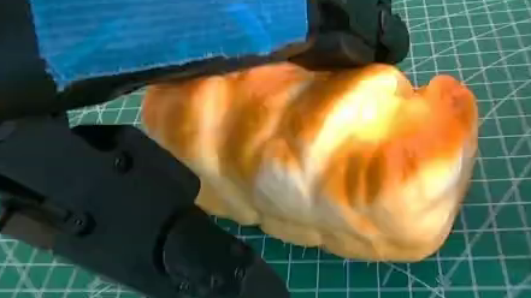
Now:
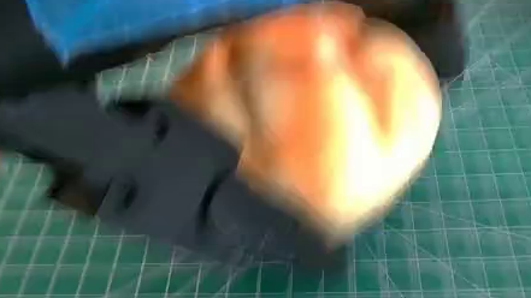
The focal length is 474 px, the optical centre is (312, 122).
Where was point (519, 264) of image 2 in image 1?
out of view
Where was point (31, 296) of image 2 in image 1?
out of view
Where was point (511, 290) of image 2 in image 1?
out of view
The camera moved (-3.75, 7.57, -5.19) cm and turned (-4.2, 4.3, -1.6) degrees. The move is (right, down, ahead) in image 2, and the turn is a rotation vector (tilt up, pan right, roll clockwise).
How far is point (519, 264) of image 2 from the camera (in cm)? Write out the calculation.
In image 1: out of view, so can't triangulate
Depth by eye ≈ 13.9 cm
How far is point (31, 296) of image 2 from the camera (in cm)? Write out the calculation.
In image 1: out of view, so can't triangulate
Depth by eye ≈ 14.3 cm
